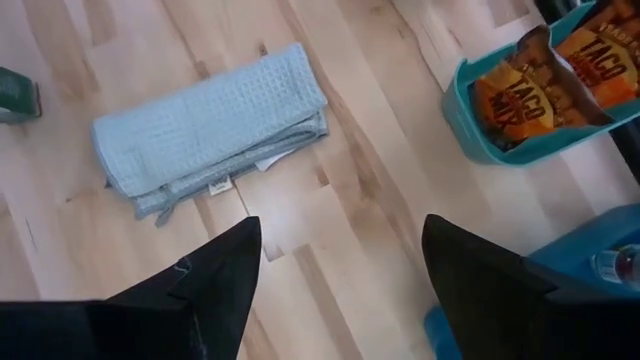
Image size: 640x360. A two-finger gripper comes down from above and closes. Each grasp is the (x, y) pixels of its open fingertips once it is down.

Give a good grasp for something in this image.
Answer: [[487, 30], [555, 47]]

